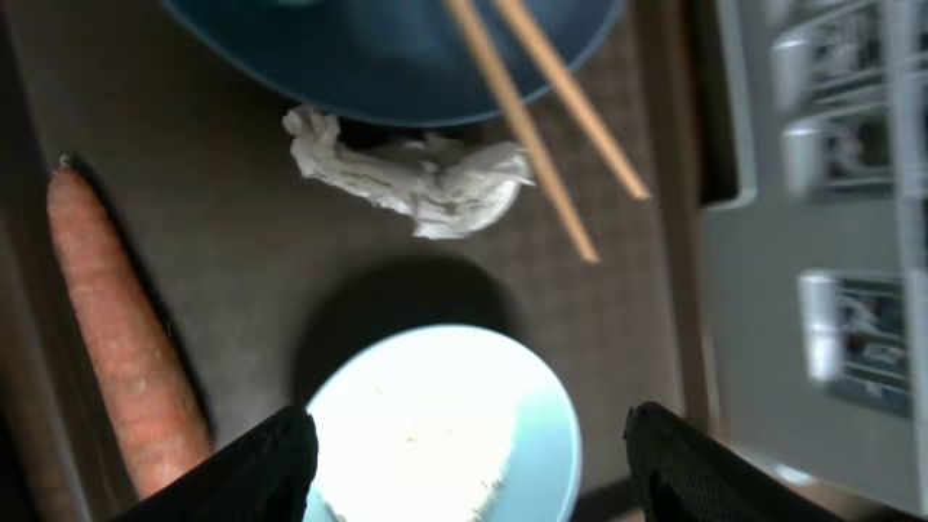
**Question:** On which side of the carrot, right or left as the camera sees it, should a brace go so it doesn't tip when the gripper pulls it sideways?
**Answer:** right

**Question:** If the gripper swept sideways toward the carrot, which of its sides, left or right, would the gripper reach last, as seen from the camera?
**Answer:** left

